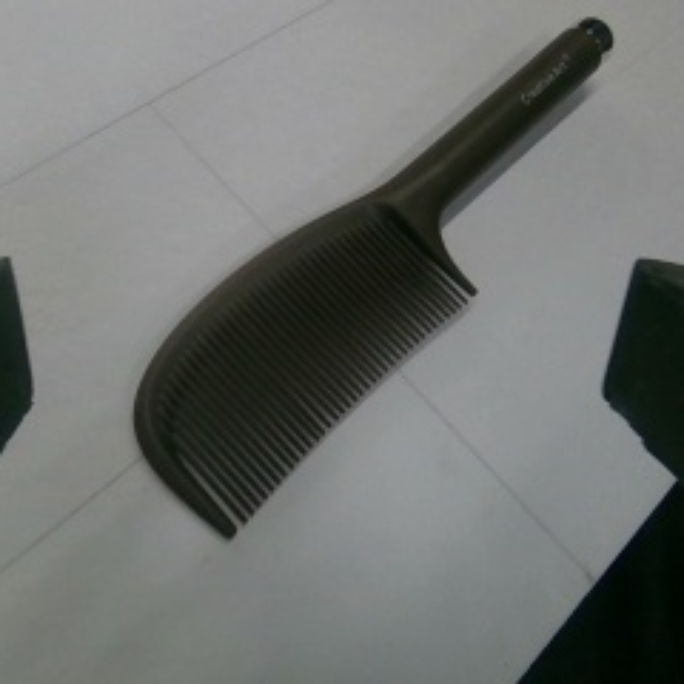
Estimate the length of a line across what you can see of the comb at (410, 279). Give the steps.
Physical size ~ 4.7 cm
Edge pixels: (341, 209), (449, 319)
Apparent size = sqrt((449 - 341)**2 + (319 - 209)**2) = 154 px
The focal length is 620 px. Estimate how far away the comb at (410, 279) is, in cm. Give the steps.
Distance = focal length * physical size / apparent size = 620 * 4.7 / 154 = 18.9 cm
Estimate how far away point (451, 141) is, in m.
0.200
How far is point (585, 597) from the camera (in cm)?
17.0
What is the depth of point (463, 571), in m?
0.168
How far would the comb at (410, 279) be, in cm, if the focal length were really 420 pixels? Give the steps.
Distance = focal length * physical size / apparent size = 420 * 4.7 / 154 = 12.8 cm
